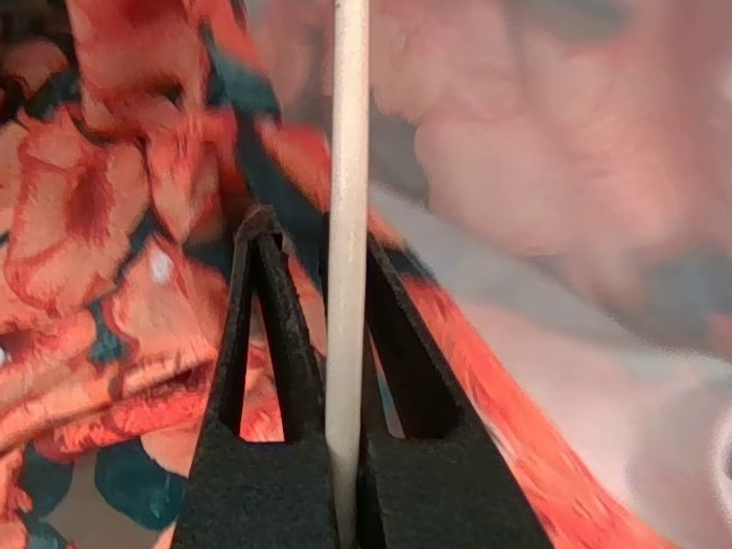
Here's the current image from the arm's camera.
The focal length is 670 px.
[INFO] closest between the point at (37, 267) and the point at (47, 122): the point at (37, 267)
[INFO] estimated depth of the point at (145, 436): 25 cm
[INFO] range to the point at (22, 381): 26 cm
